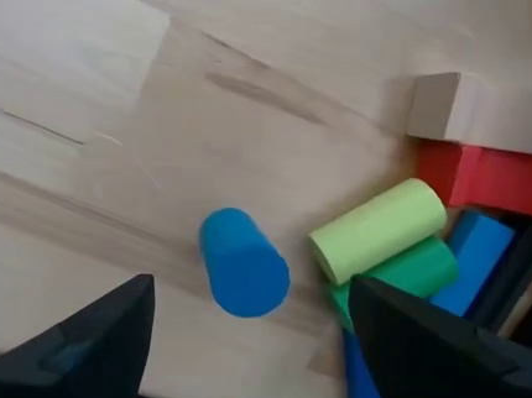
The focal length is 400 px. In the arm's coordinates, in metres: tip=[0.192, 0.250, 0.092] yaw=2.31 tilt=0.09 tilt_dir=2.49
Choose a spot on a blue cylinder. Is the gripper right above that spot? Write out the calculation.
Blue cylinder: at (244, 263)
Going straight down, the gripper lands at: (222, 189)
Offset right in the picture ≈ 0.002 m
Offset up in the picture ≈ -0.013 m
Picture right, in the arm's axes = (cos(yaw), sin(yaw)) = (cos(2.31), sin(2.31)) = (-0.674, 0.739)
Picture up, in the arm's axes = (-sin(yaw), cos(yaw)) = (-0.739, -0.674)
Move = offset right * picture right + offset up * picture up = 0.002 * (-0.674, 0.739) + (-0.013) * (-0.739, -0.674) = (0.008, 0.010) m
New position = tip + move = (0.192, 0.250) + (0.008, 0.010) = (0.200, 0.260) m
Length of the move = sqrt(0.008^2 + 0.010^2) = 0.013 m
Lined up (within 0.02 m)? 0.013 < 0.02, so yes
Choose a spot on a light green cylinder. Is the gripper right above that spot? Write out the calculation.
Light green cylinder: at (401, 216)
Going straight down, the gripper lands at: (222, 189)
Offset right in the picture ≈ 0.084 m
Offset up in the picture ≈ -0.009 m
Picture right, in the arm's axes = (cos(yaw), sin(yaw)) = (cos(2.31), sin(2.31)) = (-0.674, 0.739)
Picture up, in the arm's axes = (-sin(yaw), cos(yaw)) = (-0.739, -0.674)
Move = offset right * picture right + offset up * picture up = 0.084 * (-0.674, 0.739) + (-0.009) * (-0.739, -0.674) = (-0.050, 0.068) m
New position = tip + move = (0.192, 0.250) + (-0.050, 0.068) = (0.142, 0.318) m
Length of the move = sqrt((-0.050)^2 + 0.068^2) = 0.084 m
Lined up (within 0.02 m)? 0.084 >= 0.02, so no
